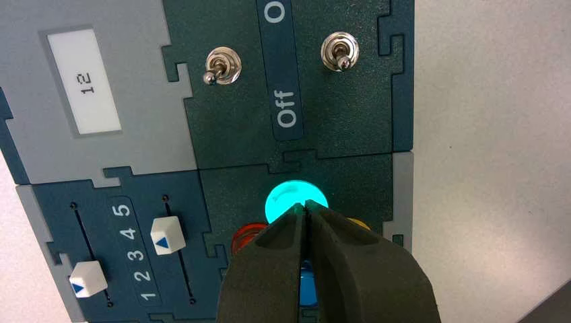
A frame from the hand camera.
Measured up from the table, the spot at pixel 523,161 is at 0.000 m.
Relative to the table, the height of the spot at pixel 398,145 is 0.087 m.
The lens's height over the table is 0.230 m.
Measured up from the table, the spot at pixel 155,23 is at 0.087 m.
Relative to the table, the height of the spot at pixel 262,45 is 0.087 m.
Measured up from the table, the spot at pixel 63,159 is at 0.087 m.
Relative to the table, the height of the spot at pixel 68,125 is 0.087 m.
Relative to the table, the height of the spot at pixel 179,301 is 0.088 m.
